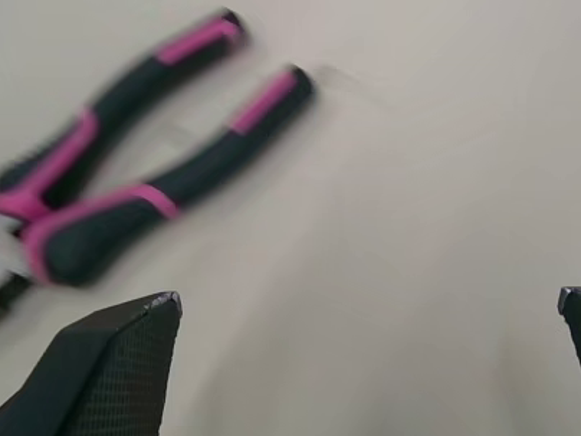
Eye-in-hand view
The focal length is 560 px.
depth at the surface at (140, 110): 19.6 centimeters
the surface at (65, 402) ↔ the surface at (35, 376) distance: 0.7 centimeters
the surface at (200, 36) z distance from camera: 19.8 centimeters
the surface at (128, 110) z-depth: 19.3 centimeters
depth gap the surface at (137, 81) vs the surface at (163, 361): 9.9 centimeters
the surface at (65, 402) observed depth: 6.1 centimeters
